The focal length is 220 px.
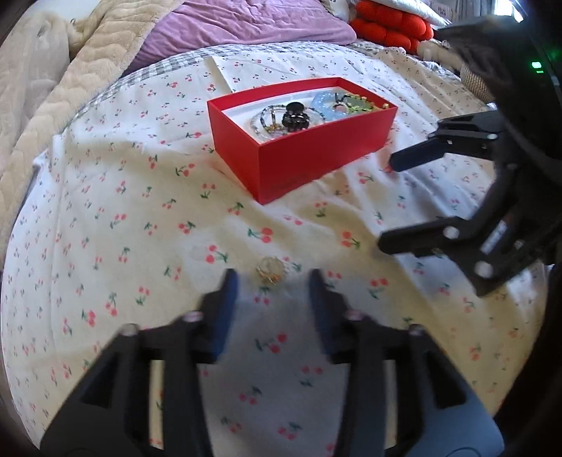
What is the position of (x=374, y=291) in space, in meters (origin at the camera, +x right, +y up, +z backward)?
(0.069, -0.047, -0.129)

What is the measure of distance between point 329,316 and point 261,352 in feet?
0.18

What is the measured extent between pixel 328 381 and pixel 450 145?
0.19 m

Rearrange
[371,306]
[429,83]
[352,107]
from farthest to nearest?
[429,83] > [352,107] > [371,306]

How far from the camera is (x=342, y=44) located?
1.788 ft

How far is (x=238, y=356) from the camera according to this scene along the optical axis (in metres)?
0.11

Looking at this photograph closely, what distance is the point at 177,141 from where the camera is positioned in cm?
21.1

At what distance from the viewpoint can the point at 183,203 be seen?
0.16 m

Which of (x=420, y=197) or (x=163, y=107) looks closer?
(x=420, y=197)

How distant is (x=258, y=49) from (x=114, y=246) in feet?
1.53

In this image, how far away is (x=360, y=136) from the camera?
18.0 centimetres

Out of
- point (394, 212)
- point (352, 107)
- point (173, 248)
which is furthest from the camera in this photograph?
point (352, 107)

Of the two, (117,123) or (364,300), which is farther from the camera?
(117,123)

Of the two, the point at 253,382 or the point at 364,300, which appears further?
the point at 364,300

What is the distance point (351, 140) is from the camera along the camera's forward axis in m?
0.17

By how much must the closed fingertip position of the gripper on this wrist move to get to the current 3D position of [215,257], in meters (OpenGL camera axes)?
(-0.038, 0.011, -0.011)

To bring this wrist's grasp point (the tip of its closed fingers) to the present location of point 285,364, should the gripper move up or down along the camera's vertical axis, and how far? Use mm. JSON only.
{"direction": "down", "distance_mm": 46}

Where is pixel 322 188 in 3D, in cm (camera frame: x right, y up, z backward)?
(4.4, 2.9, -18.2)

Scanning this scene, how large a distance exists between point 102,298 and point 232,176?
15.3 centimetres

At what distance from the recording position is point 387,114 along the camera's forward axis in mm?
180

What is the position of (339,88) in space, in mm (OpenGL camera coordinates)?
(86, 169, -228)

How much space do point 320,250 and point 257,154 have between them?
0.08 m

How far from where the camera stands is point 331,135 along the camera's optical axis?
15.5cm

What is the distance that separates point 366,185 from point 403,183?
43 mm

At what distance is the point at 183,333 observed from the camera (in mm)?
67

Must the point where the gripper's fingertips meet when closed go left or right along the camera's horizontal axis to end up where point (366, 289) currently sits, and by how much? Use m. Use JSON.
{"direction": "right", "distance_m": 0.064}

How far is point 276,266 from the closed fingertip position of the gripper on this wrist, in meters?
0.01
